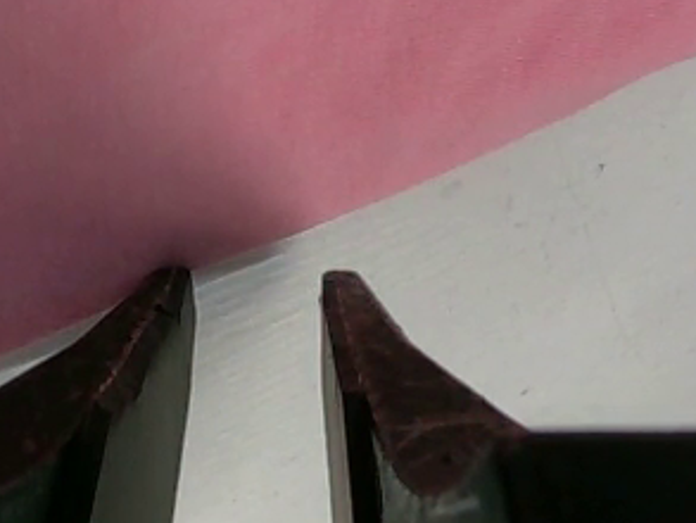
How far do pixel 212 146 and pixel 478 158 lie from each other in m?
0.058

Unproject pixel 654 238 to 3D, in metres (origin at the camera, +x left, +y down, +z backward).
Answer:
(-0.073, -0.006, -0.228)

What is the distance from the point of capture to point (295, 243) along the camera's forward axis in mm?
158

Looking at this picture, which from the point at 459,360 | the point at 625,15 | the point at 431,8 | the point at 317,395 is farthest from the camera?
the point at 459,360

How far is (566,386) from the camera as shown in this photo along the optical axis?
25.2cm

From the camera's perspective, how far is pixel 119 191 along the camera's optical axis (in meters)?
0.130

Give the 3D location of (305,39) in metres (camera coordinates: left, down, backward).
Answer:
(0.006, -0.031, -0.129)

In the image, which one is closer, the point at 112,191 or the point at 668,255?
the point at 112,191

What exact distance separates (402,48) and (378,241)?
43mm

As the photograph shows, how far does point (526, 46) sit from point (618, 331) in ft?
0.388

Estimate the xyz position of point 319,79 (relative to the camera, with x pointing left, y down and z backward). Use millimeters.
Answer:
(4, -27, -135)

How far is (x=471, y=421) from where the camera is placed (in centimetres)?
8.7

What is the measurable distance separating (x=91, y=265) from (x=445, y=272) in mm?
78

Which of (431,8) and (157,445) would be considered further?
(431,8)

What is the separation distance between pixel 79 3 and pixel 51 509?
65 mm

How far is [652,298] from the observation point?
0.246m

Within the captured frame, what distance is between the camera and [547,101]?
0.164 m

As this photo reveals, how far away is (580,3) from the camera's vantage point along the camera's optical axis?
151 mm

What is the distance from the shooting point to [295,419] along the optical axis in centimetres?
19.3

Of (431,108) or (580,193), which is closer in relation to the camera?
(431,108)

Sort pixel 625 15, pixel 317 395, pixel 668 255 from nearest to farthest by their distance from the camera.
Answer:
1. pixel 625 15
2. pixel 317 395
3. pixel 668 255

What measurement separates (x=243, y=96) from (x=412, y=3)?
2.8 cm

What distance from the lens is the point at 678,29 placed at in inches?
6.72
